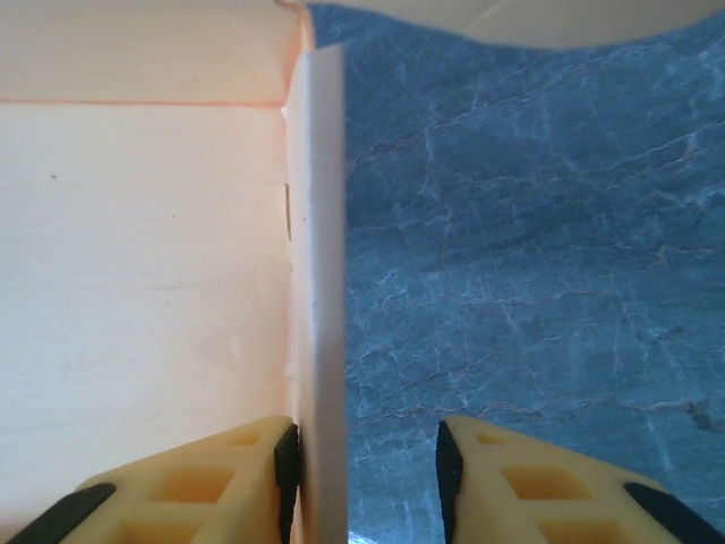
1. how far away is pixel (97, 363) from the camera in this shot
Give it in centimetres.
10.8
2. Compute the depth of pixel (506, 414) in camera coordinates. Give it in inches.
8.7
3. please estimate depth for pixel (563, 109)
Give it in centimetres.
24.5
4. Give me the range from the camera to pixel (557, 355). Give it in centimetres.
21.7
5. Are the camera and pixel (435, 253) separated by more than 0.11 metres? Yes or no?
yes
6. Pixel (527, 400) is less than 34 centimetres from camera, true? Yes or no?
yes
